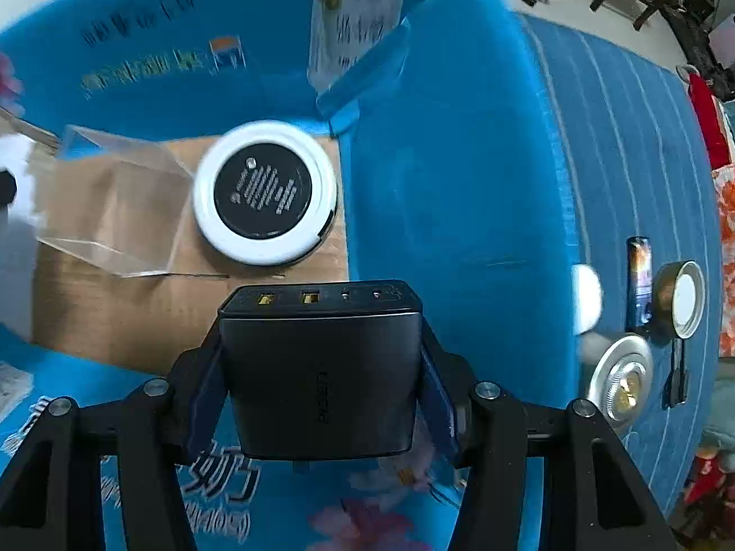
The estimated width of the white compact seen at [266, 183] is 7.2 centimetres.
By my estimate, the white compact seen at [266, 183] is 16.4 centimetres from the camera.
